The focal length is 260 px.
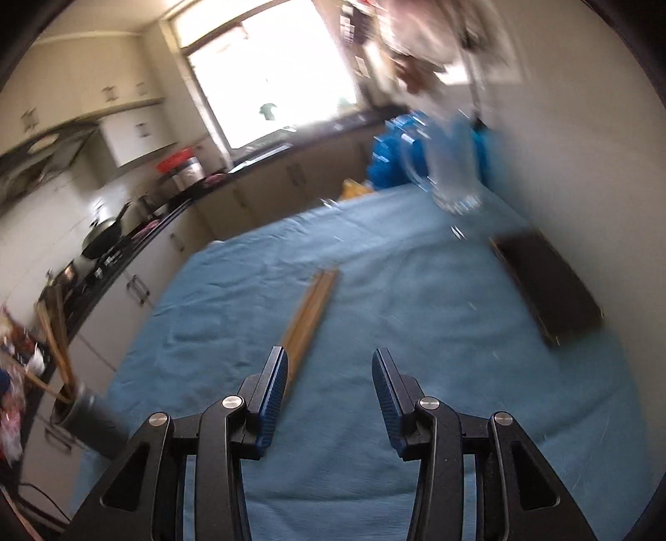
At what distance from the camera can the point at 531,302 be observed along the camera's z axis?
0.184 metres

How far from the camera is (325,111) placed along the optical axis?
1581 mm

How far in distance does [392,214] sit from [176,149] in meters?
2.174

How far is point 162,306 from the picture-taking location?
45.8cm

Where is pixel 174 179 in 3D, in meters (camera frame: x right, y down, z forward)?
(-0.983, -0.694, 1.311)

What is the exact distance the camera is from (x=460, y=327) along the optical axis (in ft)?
0.681

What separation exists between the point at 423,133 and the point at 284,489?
45.5cm

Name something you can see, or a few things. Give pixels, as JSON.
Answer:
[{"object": "dark holder", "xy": [83, 416]}]

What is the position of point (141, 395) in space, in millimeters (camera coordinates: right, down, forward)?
(-271, 157, 274)

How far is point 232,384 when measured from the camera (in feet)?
0.811

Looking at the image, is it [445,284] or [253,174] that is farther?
[253,174]

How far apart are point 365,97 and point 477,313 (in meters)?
1.754

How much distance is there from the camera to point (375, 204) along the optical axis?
449 mm

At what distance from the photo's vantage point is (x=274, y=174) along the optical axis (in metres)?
1.344

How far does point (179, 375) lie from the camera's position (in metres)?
0.281

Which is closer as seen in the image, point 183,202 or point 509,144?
point 509,144

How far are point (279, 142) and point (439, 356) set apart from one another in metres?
1.925
